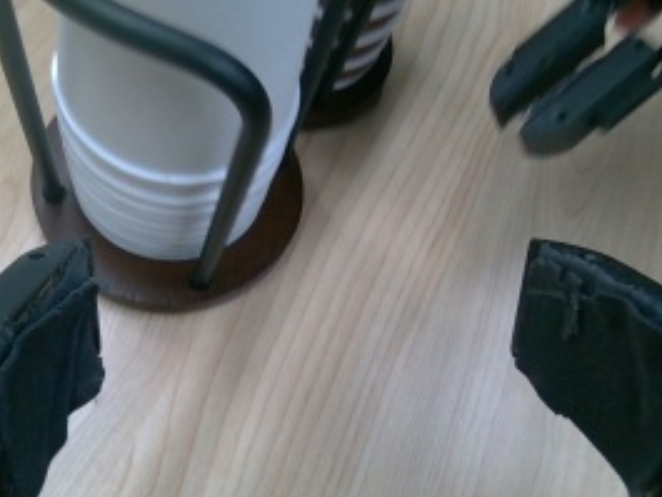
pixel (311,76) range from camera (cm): 17.9
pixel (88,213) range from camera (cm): 18.2
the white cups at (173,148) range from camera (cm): 14.0
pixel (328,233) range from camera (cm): 23.3
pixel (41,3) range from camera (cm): 23.8
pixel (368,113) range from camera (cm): 26.7
